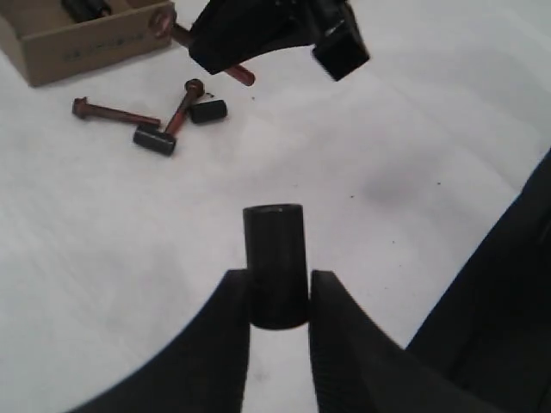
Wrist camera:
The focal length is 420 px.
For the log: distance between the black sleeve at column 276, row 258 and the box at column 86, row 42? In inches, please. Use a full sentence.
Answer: A string stretched from the black sleeve to the box would measure 14.6 inches.
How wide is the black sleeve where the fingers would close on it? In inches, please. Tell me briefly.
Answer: The black sleeve measures 0.7 inches across.
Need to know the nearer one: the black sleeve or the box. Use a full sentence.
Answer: Of the black sleeve and the box, the shallower in depth is the black sleeve.
